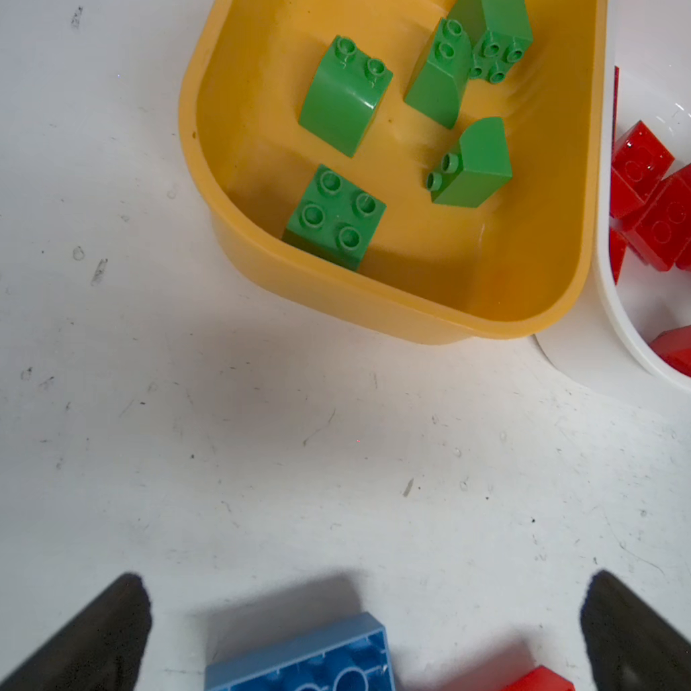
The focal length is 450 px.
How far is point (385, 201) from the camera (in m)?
0.23
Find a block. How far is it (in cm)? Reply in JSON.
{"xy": [309, 689], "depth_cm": 16.0}
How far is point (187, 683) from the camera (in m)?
0.16
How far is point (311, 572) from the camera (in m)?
0.18
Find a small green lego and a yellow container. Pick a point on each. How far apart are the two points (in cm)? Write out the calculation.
Small green lego: at (332, 224), depth ≈ 17.9 cm
Yellow container: at (461, 272), depth ≈ 23.9 cm
Difference across the image ≈ 6.5 cm
Depth difference = 23.9 − 17.9 = 6.0 cm
Straight-line distance = √(difference across the image² + depth difference²) = √(6.5² + 6.0²) = 8.8 cm
